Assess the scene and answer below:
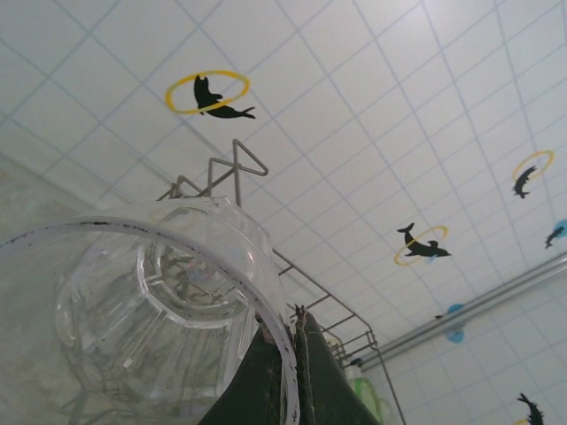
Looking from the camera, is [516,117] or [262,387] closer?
[262,387]

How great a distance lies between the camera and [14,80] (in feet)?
1.292

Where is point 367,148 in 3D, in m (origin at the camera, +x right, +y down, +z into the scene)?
(0.134, -0.104, 0.548)

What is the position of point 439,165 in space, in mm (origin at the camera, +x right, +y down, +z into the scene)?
(273, -85, 599)

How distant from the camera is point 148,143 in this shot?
0.475 metres

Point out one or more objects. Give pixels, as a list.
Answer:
- clear glass (151, 300)

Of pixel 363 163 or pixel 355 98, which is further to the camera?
pixel 363 163

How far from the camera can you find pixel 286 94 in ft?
1.529

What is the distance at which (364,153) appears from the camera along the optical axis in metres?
0.555

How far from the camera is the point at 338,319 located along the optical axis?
87.3 cm

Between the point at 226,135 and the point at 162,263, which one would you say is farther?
the point at 226,135

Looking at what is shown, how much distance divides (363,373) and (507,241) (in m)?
0.550

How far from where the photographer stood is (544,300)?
85.4 cm

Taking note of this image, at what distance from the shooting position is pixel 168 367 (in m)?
0.131

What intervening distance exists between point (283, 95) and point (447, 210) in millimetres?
417

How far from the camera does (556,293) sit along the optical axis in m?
0.847

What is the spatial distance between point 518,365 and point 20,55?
1.101 metres

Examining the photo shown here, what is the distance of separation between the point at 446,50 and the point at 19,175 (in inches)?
22.98
